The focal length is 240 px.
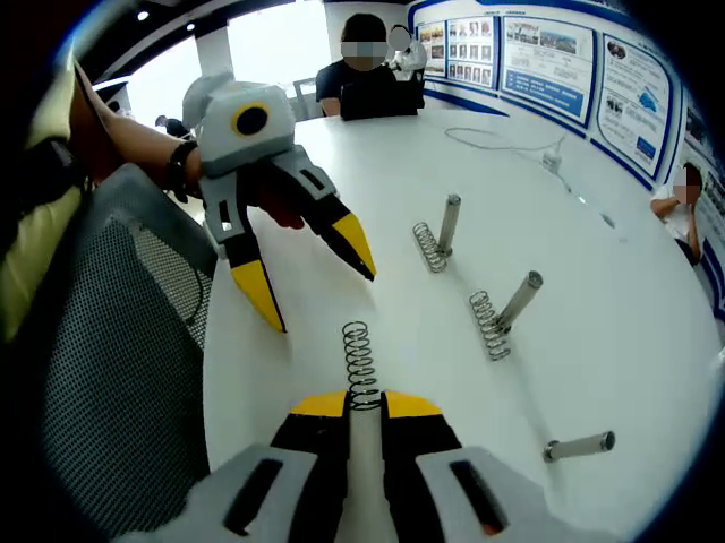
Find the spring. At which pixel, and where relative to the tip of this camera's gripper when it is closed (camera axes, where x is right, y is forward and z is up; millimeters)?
(359, 359), offset (-9, 26, 9)

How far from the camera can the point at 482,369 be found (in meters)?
0.139

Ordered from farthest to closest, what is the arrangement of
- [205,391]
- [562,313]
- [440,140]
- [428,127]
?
[428,127], [440,140], [562,313], [205,391]

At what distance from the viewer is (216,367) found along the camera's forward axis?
148 mm

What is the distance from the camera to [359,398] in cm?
13.4

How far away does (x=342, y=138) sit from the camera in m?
0.443

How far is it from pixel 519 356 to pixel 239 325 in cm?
21.6

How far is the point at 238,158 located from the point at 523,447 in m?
0.281

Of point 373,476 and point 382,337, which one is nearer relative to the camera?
point 373,476

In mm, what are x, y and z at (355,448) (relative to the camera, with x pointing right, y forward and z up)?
(-7, 114, -99)

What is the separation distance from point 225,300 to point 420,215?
21.3cm

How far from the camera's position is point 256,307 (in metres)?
0.135

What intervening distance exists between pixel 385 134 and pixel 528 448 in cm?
55.4

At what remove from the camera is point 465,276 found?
190 mm

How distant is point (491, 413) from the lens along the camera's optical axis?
0.390ft

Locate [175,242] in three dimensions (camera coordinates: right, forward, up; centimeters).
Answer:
(-20.8, 19.6, 4.0)

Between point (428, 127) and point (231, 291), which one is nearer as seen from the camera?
point (231, 291)

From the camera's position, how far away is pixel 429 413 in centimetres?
7.6
